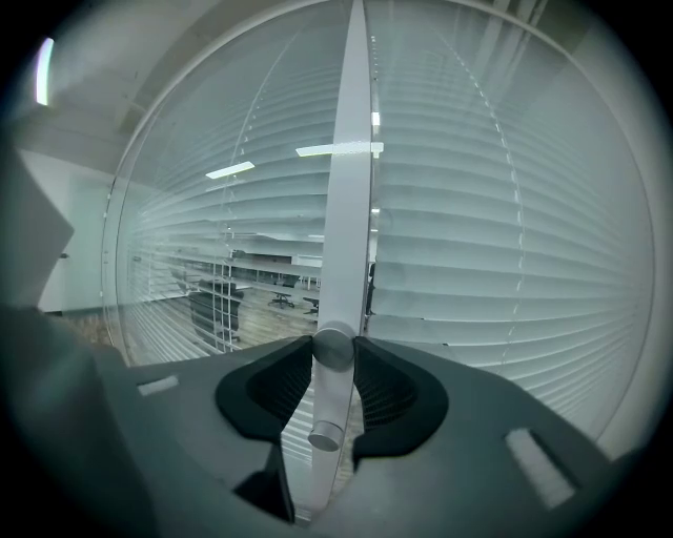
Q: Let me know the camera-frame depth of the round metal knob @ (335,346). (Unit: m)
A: ~0.106 metres
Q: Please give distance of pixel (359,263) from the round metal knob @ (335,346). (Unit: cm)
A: ~6.1 centimetres
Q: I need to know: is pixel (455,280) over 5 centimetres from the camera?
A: Yes
